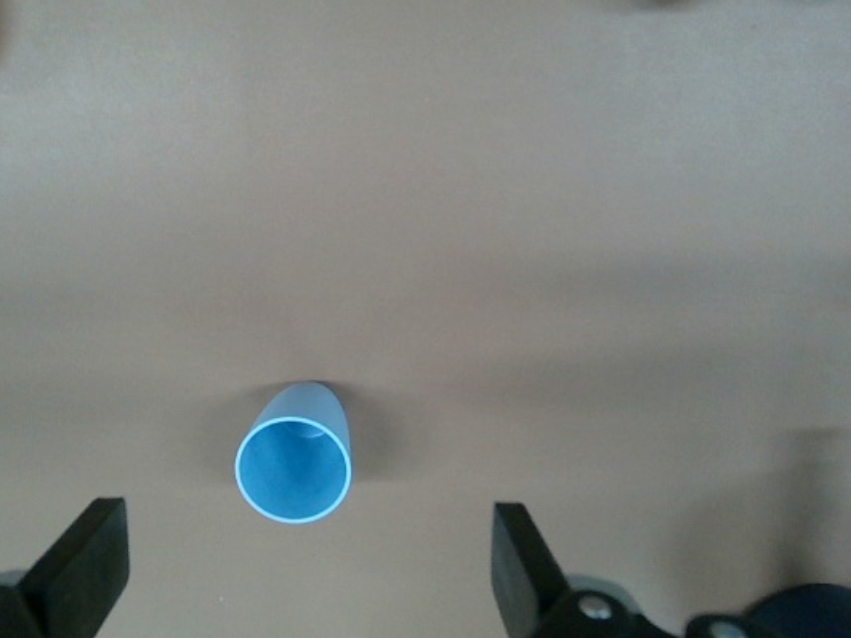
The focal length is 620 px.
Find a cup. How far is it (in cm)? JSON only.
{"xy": [294, 457], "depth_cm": 49.4}
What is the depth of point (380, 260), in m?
0.493
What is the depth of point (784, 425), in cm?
51.6
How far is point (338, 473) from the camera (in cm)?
44.8
